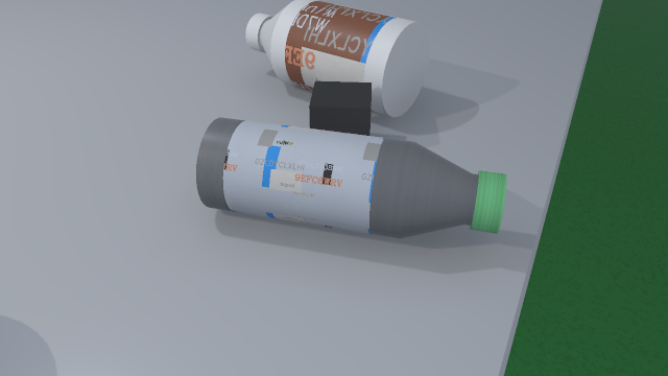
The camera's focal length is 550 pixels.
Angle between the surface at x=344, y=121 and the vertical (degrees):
0
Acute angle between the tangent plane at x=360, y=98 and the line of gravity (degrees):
90
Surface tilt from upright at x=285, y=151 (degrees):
59
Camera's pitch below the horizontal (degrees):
35
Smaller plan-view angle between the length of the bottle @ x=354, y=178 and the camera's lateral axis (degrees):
15
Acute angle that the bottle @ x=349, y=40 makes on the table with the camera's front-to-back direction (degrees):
54
